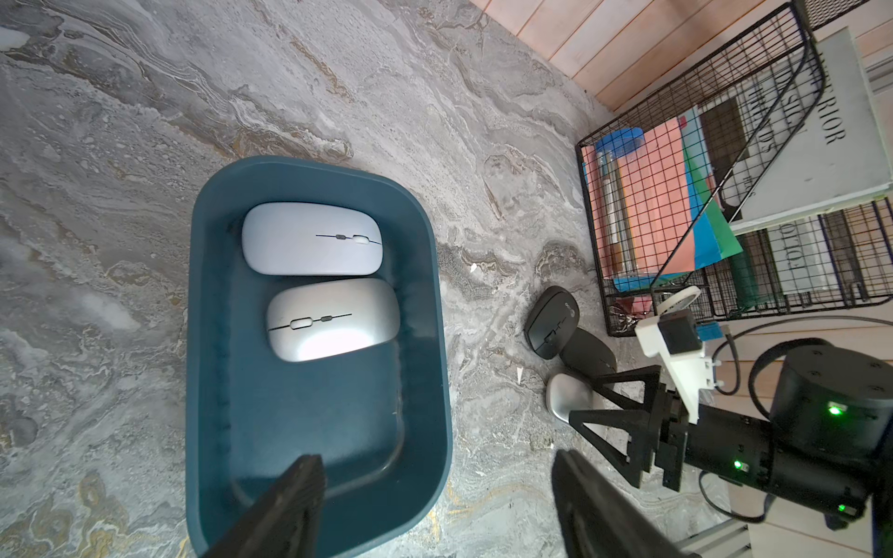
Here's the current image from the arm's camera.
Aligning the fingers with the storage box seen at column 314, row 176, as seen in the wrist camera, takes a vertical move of 5.0cm up.
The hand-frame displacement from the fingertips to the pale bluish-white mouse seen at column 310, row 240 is 10.3cm left, 0.4cm up and 17.9cm forward.
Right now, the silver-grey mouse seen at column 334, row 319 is 17.9cm from the gripper tips.
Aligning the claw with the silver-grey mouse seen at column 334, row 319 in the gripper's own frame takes 8.4cm left and 4.8cm down.
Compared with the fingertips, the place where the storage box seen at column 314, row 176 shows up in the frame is higher.
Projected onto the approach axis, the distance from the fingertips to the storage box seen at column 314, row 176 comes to 18.3cm.
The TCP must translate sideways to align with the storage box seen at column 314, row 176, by 9.3cm left.
